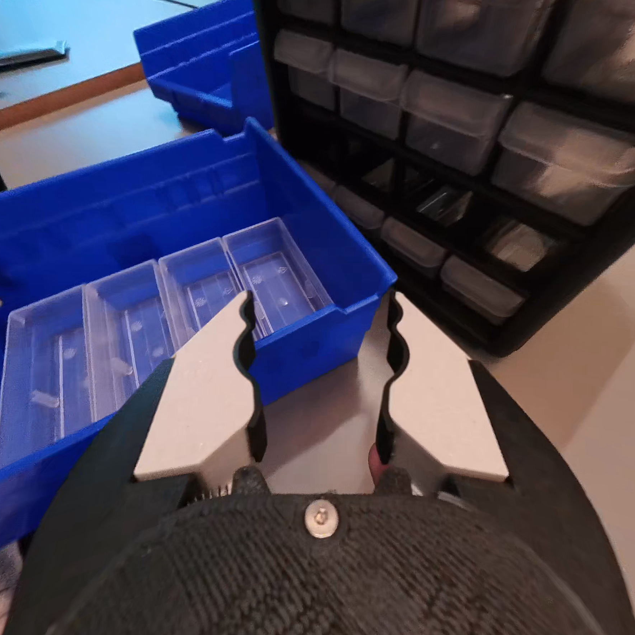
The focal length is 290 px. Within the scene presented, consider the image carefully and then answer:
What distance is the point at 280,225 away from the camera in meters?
0.27

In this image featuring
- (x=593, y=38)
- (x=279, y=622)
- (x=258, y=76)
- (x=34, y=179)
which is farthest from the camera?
(x=34, y=179)

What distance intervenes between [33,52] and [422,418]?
1.02 metres

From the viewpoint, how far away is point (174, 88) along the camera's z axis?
42.9 cm

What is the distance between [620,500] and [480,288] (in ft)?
0.49

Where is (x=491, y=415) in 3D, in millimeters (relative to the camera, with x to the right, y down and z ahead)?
(44, 25, 71)

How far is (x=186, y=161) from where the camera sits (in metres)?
0.24

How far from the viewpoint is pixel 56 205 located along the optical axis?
0.23m

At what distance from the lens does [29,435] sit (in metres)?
0.20

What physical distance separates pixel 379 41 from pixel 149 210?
0.696 feet

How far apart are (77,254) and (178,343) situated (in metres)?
0.13

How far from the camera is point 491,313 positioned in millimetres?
205

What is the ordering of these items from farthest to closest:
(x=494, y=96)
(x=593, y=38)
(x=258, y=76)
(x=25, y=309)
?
1. (x=258, y=76)
2. (x=25, y=309)
3. (x=494, y=96)
4. (x=593, y=38)

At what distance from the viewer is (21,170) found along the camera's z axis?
0.43 m

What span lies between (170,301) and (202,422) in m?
0.20

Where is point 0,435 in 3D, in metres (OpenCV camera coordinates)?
(-0.201, 0.075, 0.186)

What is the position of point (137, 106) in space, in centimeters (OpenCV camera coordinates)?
(-32.4, -38.0, 52.6)

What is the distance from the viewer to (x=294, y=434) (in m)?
0.20

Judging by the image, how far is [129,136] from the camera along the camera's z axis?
0.47 meters

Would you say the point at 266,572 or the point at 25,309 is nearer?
the point at 266,572

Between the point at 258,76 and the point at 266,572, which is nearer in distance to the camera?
the point at 266,572

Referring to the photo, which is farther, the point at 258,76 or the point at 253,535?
the point at 258,76

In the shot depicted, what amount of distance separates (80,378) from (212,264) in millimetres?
139
